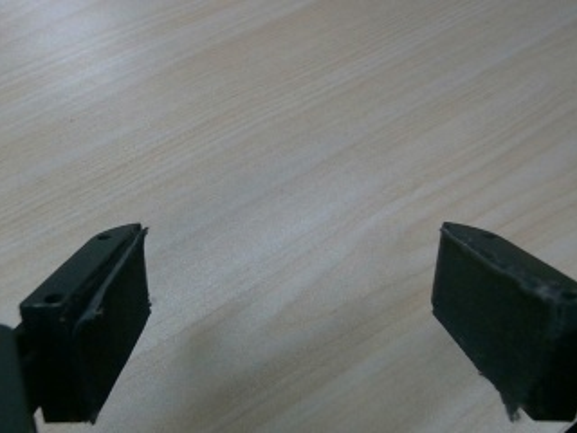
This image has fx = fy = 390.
Check which of the spot at (217, 139) and the spot at (464, 363) is farther from the camera.
A) the spot at (217, 139)
B) the spot at (464, 363)
A
Check which of the spot at (67, 22) and the spot at (383, 222) is farther from the camera.
A) the spot at (67, 22)
B) the spot at (383, 222)
A
Check which of the spot at (518, 332) and the spot at (300, 20) is farther from the camera.
A) the spot at (518, 332)
B) the spot at (300, 20)
B
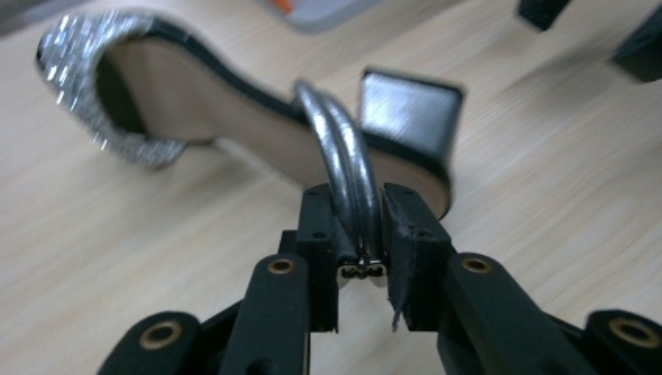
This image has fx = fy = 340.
Check which of the spot at (35, 200) and the spot at (103, 111) is farther from the camera.
A) the spot at (35, 200)
B) the spot at (103, 111)
A
Check which of the spot at (589, 71) and the spot at (619, 208) is farther from the camera.
A) the spot at (589, 71)
B) the spot at (619, 208)
A
